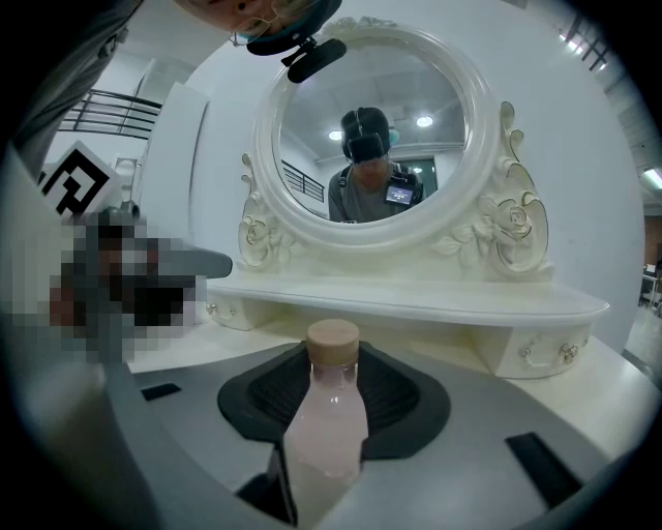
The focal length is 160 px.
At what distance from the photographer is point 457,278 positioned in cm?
20.9

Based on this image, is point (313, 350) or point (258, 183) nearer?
point (313, 350)

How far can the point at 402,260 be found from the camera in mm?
241

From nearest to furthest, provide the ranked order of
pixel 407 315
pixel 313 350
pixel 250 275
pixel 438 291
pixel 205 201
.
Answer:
1. pixel 313 350
2. pixel 407 315
3. pixel 438 291
4. pixel 250 275
5. pixel 205 201

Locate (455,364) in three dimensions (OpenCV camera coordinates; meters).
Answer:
(0.156, 0.127, 0.148)

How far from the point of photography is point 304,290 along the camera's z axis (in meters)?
0.215

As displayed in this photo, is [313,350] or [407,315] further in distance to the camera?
[407,315]

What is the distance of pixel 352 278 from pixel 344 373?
0.630 feet

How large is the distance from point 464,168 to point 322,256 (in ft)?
0.953

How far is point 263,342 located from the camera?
23.0 centimetres

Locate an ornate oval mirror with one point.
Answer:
(372, 136)

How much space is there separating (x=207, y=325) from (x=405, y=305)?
0.377 meters

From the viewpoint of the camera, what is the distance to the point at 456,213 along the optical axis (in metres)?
0.188

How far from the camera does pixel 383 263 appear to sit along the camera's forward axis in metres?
0.255

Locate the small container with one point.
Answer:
[328,419]

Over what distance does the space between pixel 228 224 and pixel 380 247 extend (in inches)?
19.05

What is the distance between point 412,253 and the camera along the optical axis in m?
0.232

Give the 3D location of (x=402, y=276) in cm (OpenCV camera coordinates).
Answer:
(11.5, 2.0, 24.5)

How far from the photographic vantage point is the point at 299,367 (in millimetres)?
82
